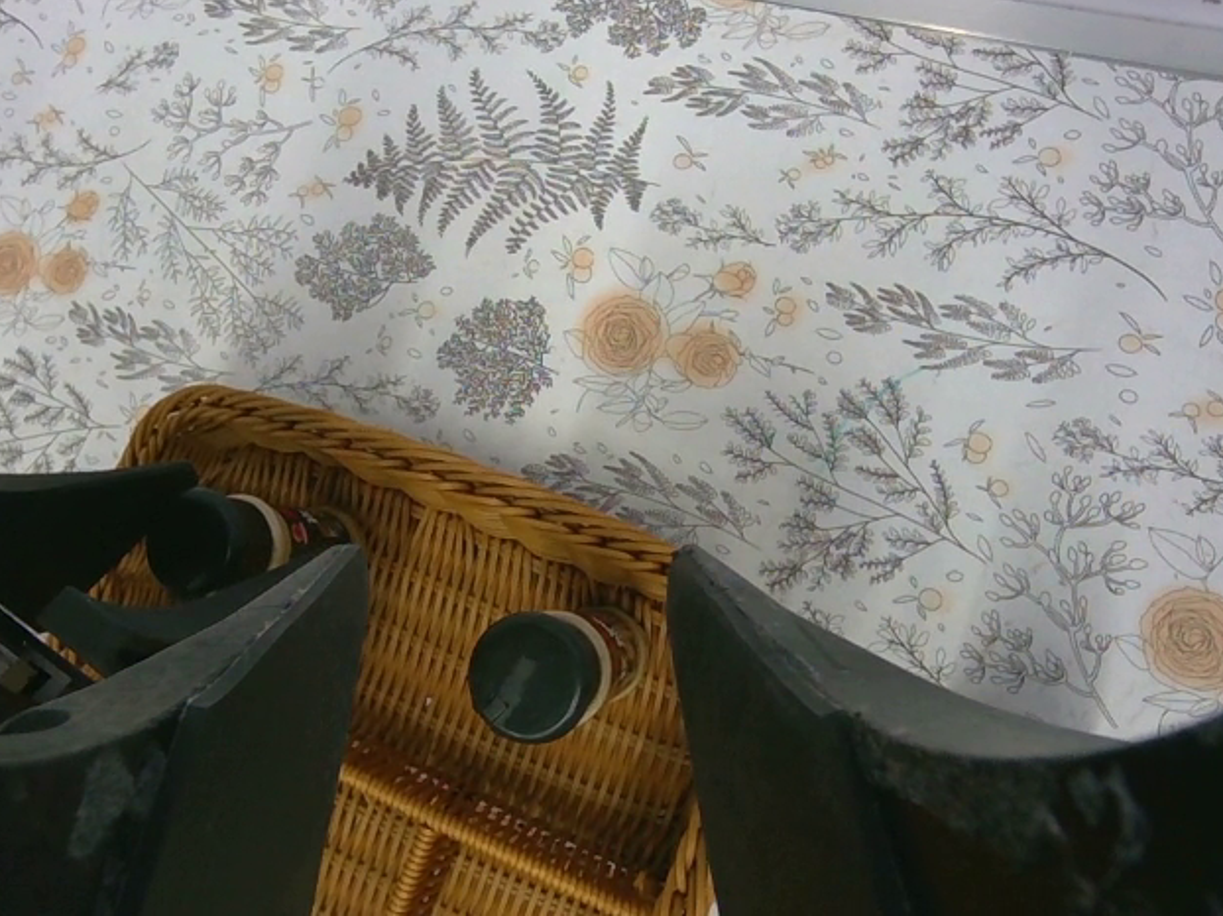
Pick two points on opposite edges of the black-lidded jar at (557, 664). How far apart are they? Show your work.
True size ≈ 3.8 cm
Opposite edges: (554, 612), (562, 736)
Size in the image = √((562 − 554)² + (736 − 612)²) = 124 px
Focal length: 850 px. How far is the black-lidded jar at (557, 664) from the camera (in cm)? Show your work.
Distance = focal length × true size / size in the image = 850 × 3.8 / 124 = 26.0 cm
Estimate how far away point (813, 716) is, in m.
0.075
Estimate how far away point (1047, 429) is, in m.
0.353
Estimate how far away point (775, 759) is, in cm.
8.5
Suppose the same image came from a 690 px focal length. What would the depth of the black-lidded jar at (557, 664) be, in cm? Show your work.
Distance = focal length × true size / size in the image = 690 × 3.8 / 124 = 21.1 cm
